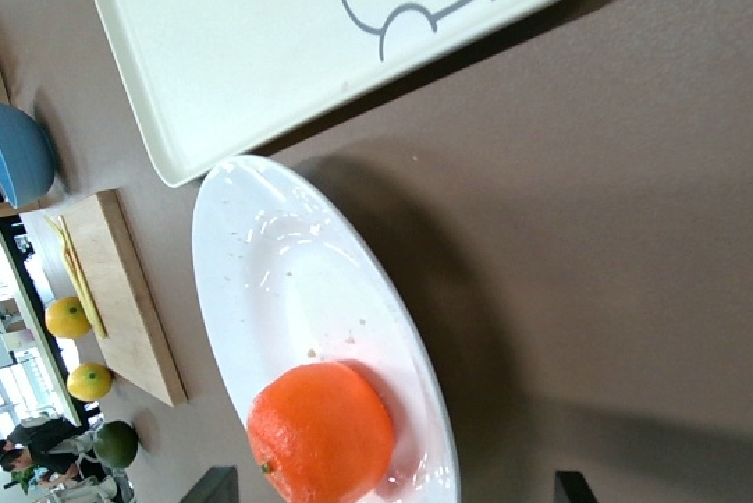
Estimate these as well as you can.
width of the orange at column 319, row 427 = 6 centimeters
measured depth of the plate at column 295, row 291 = 31 centimeters
